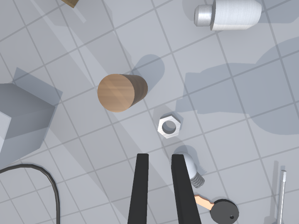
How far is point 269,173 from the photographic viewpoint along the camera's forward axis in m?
0.170

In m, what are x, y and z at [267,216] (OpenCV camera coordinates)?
(0.117, 0.103, 0.178)

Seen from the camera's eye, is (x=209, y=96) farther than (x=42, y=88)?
No

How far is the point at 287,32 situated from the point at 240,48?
0.121 feet

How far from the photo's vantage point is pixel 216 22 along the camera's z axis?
0.444ft

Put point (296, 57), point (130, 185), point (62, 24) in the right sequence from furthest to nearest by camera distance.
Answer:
point (130, 185)
point (62, 24)
point (296, 57)

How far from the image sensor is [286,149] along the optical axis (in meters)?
0.164

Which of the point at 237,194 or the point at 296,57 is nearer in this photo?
the point at 296,57

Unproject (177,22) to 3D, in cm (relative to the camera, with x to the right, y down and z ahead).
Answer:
(2.5, -7.7, 15.7)

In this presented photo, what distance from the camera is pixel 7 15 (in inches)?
7.00

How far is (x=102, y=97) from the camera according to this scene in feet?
0.392

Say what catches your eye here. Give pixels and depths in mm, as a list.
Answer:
- bulb [191, 170]: 161 mm
- nut [168, 132]: 169 mm
- cylinder [121, 92]: 117 mm
- plug [228, 15]: 131 mm
- key [220, 210]: 180 mm
- block [21, 122]: 151 mm

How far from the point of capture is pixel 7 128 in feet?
0.459

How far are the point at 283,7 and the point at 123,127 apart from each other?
0.170m

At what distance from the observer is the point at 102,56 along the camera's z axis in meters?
0.172

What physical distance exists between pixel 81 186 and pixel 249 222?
0.181 meters

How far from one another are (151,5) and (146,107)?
0.090 m

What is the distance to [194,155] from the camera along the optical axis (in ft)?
0.581
